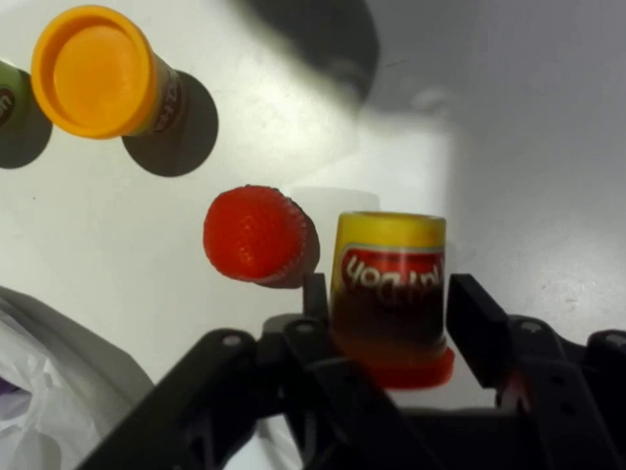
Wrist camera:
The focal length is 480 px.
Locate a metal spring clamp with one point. I can't answer that: there isn't a metal spring clamp in the photo.
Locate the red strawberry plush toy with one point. column 255, row 232
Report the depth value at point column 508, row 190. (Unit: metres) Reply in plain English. Around 0.218 meters.
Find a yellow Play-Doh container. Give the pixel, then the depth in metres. column 391, row 241, 0.148 meters
